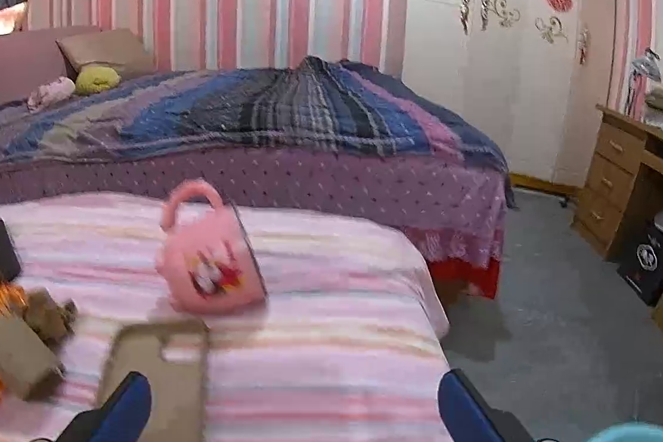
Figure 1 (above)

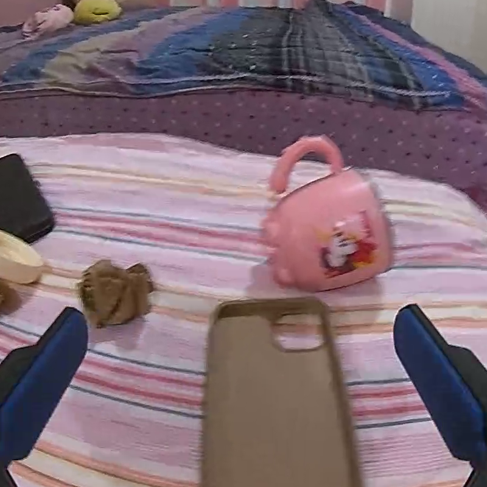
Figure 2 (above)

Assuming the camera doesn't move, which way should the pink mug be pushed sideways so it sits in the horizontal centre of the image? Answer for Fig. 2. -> left
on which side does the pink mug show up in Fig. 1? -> left
